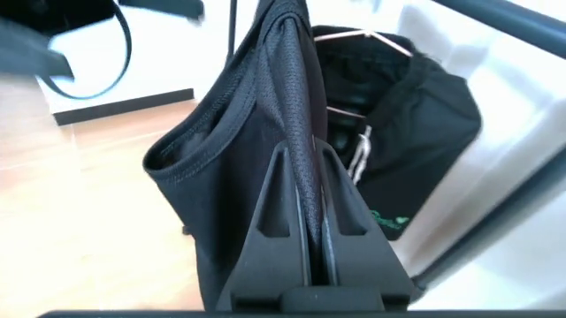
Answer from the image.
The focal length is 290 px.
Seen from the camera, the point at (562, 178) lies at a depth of 9.5 inches.
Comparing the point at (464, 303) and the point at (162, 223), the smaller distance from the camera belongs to the point at (464, 303).
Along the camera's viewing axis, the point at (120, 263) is 43.7 inches out.
